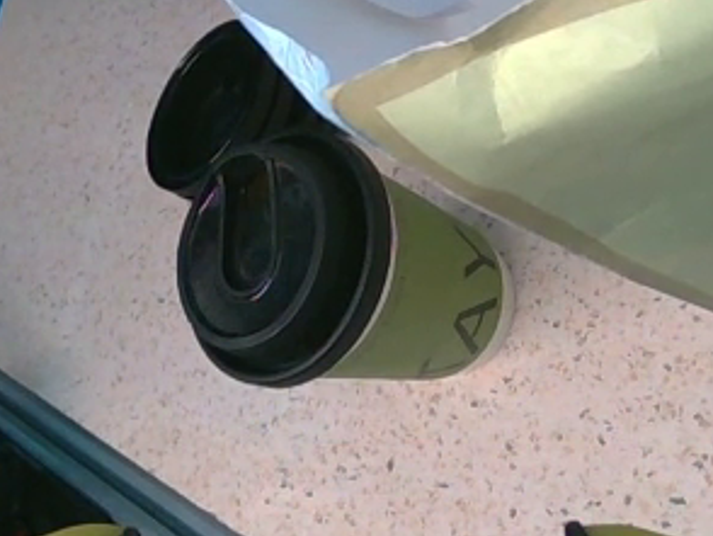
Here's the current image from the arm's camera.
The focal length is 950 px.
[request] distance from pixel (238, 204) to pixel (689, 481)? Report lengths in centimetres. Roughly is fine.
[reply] 18 centimetres
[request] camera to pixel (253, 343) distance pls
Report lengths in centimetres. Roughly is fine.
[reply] 30 centimetres
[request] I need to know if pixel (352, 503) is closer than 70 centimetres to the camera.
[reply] yes
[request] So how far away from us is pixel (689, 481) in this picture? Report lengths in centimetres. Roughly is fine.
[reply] 33 centimetres
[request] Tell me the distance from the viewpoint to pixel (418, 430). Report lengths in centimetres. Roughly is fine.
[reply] 40 centimetres
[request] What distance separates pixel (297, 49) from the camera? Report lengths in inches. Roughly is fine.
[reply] 4 inches
